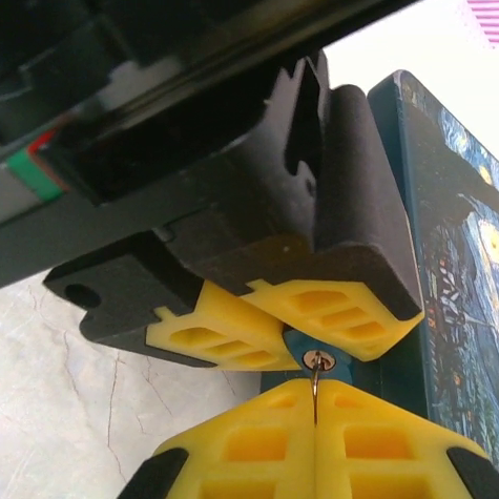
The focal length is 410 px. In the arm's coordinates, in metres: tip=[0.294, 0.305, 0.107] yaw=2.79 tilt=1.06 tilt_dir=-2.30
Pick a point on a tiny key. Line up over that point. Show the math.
Tiny key: at (314, 389)
Spot straight below the gripper: (186, 431)
Error right in the image ≈ -0.005 m (measured in the arm's xy plane; from this camera angle, the point appears right of the landing spot)
Error up in the image ≈ 0.002 m
Image right, in the arm's axes = (cos(yaw), sin(yaw)) = (cos(2.79), sin(2.79)) = (-0.939, 0.344)
Image up, in the arm's axes = (-sin(yaw), cos(yaw)) = (-0.344, -0.939)
Move = error right × image right + error up × image up = -0.005 × (-0.939, 0.344) + 0.002 × (-0.344, -0.939) = (0.004, -0.004) m
Goal = tip + move = (0.294, 0.305) + (0.004, -0.004) = (0.298, 0.301) m
Length of the move = √(0.004² + (-0.004)²) = 0.006 m
Lined up before moving (within 0.02 m)? 0.006 < 0.02, so yes
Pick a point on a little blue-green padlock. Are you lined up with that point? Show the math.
Little blue-green padlock: at (316, 358)
Spot straight below the gripper: (186, 431)
Error right in the image ≈ 0.002 m
Error up in the image ≈ 0.011 m
Image right, in the arm's axes = (cos(yaw), sin(yaw)) = (cos(2.79), sin(2.79)) = (-0.939, 0.344)
Image up, in the arm's axes = (-sin(yaw), cos(yaw)) = (-0.344, -0.939)
Move = error right × image right + error up × image up = 0.002 × (-0.939, 0.344) + 0.011 × (-0.344, -0.939) = (-0.006, -0.010) m
Goal = tip + move = (0.294, 0.305) + (-0.006, -0.010) = (0.288, 0.295) m
Length of the move = √((-0.006)² + (-0.010)²) = 0.012 m
Lined up (within 0.02 m)? 0.012 < 0.02, so yes
